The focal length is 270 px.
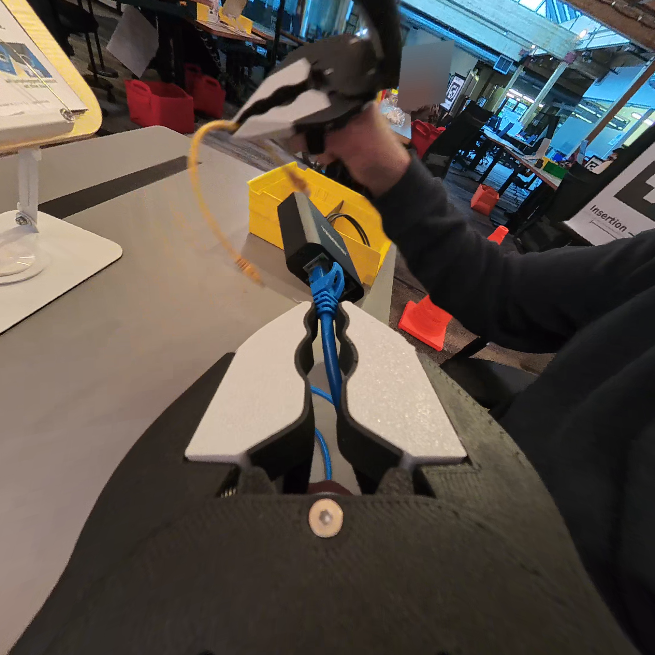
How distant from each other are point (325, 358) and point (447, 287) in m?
0.33

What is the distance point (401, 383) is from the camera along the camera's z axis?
0.269 feet

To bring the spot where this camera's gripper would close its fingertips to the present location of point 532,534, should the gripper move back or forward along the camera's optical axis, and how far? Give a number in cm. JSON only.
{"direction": "back", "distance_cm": 9.3}

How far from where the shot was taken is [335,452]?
340 millimetres

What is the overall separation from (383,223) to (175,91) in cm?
306.5

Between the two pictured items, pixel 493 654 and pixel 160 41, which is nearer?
pixel 493 654

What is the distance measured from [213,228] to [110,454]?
1.427ft

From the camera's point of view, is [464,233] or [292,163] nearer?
[464,233]

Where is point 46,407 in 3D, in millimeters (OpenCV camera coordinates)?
(-280, 80, 274)

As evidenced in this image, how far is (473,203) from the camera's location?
411.5cm

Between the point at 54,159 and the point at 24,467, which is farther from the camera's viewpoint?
the point at 54,159

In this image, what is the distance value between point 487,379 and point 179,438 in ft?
1.50

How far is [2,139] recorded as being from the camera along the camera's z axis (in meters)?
0.26

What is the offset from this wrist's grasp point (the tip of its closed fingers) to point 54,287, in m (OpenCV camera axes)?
(-0.354, -0.042, 0.213)

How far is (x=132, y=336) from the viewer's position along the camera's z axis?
0.35 meters

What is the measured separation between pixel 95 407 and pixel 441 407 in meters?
0.35

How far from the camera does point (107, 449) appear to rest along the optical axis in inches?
10.59

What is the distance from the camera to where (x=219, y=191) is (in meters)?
0.66

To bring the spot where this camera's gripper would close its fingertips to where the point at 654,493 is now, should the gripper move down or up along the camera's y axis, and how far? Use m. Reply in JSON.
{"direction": "down", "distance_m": 0.139}

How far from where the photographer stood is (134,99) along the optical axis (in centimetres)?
215.7

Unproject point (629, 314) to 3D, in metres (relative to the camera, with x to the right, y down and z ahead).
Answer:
(0.301, -0.013, 0.274)

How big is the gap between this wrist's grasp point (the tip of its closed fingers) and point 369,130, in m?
0.28

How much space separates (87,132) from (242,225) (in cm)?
28.0

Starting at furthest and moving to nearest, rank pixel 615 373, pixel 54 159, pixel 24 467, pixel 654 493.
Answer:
1. pixel 54 159
2. pixel 615 373
3. pixel 24 467
4. pixel 654 493

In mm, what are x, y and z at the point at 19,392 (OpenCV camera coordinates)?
(-308, 65, 275)

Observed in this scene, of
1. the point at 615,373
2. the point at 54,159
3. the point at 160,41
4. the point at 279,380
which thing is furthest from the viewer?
the point at 160,41

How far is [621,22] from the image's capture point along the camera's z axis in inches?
177.28
